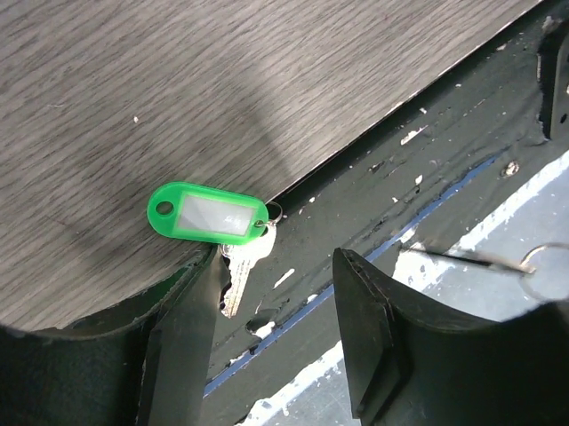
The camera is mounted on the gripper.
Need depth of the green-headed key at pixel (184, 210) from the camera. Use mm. ~125 mm
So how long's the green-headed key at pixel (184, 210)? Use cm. ~4.6 cm
